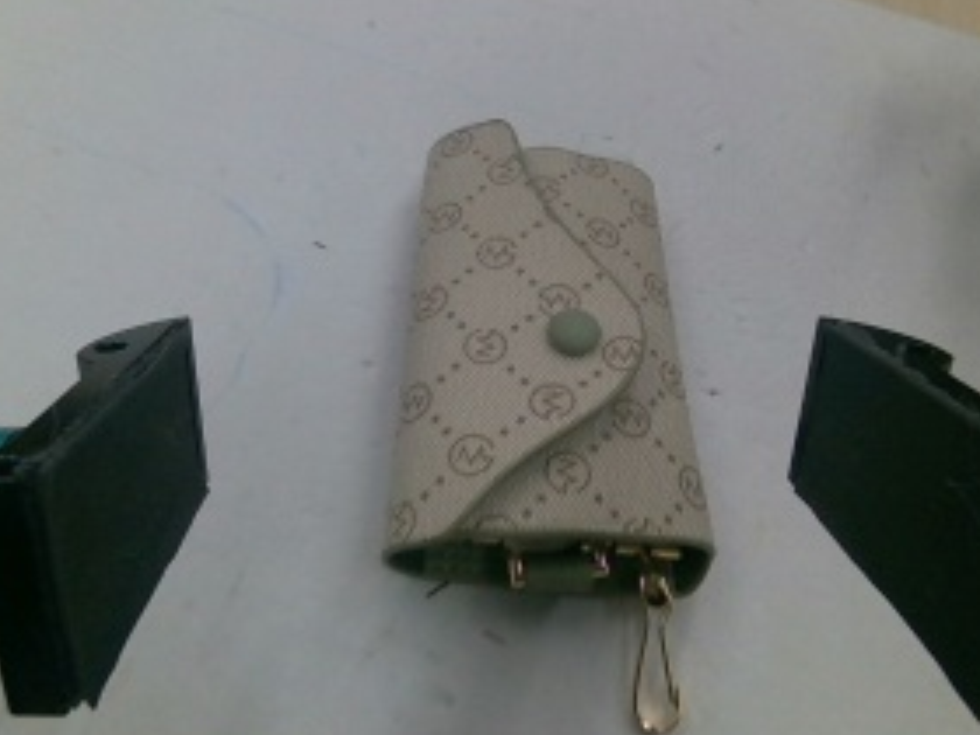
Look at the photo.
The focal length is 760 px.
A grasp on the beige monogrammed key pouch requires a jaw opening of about 5.8 cm.
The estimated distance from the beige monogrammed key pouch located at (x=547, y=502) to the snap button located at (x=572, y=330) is 3.5 cm.
